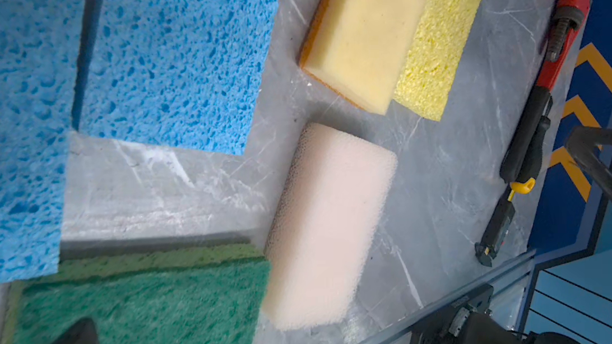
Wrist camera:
Which wording, farther from or closer to, turns 'the green sponge at [172, 306] is ___ the lens than the yellow foam sponge at [422, 89]' into an incorrect statement?

farther from

Reading the scene right to left like a line of text, which comes first, the green sponge at [172, 306] or the yellow foam sponge at [422, 89]?

the yellow foam sponge

Project the centers of the cream-pink sponge at [337, 189] and the green sponge at [172, 306] onto the image's horizontal axis. Which end of the resulting interval, right or left, comes from the green sponge at [172, 306]?

left

Swinging the camera to the right, is the yellow foam sponge at [422, 89] lost from view later or earlier than the middle of the current shot?

later

Would a student be correct in claiming the camera is closer to the yellow foam sponge at [422, 89] than to the green sponge at [172, 306]?

no

